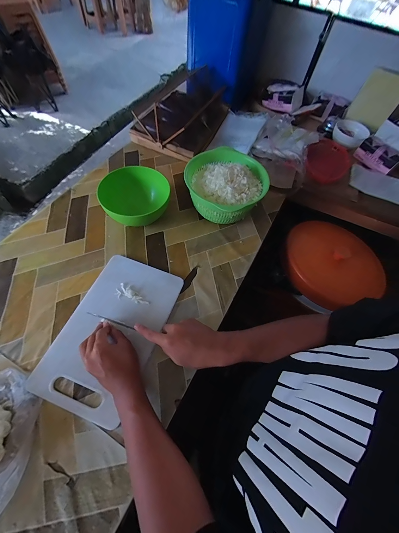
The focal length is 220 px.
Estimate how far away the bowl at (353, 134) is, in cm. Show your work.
Edge pixels: (336, 122), (367, 138)
True size ≈ 13.4 cm
Size in the image = √((367 − 336)² + (138 − 122)²) = 35 px
Distance from the camera = focal length × true size / size in the image = 220 × 13.4 / 35 = 84.2 cm
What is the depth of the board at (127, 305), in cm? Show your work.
Edge pixels: (138, 261), (69, 412)
True size ≈ 36.5 cm
Size in the image = √((138 − 69)² + (412 − 261)²) = 166 px
Distance from the camera = focal length × true size / size in the image = 220 × 36.5 / 166 = 48.4 cm
